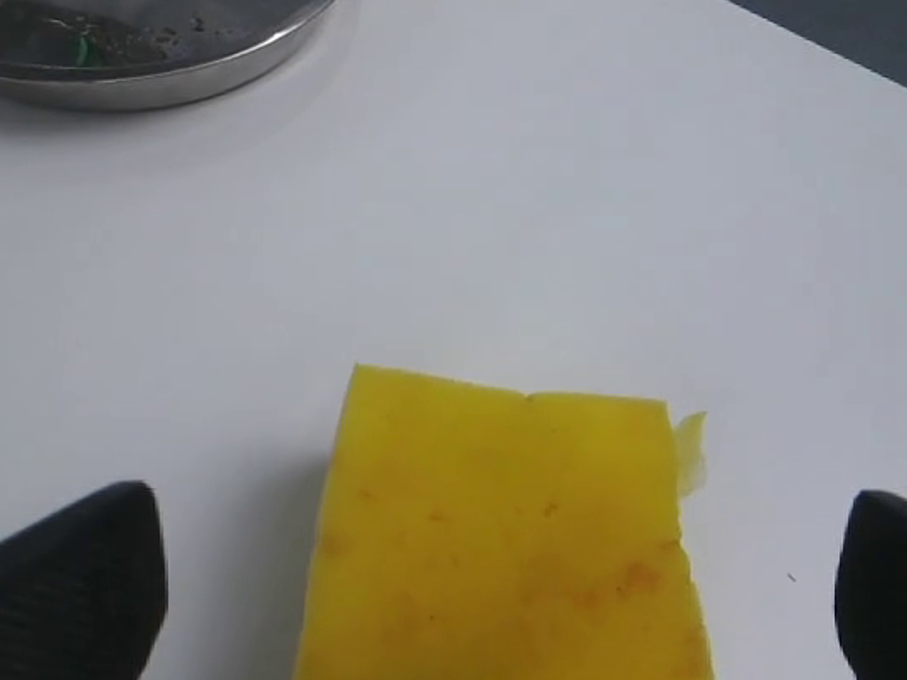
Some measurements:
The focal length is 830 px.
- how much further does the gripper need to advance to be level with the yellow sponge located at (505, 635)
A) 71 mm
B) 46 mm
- A
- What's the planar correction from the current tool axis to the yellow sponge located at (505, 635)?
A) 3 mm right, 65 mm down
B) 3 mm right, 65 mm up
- A
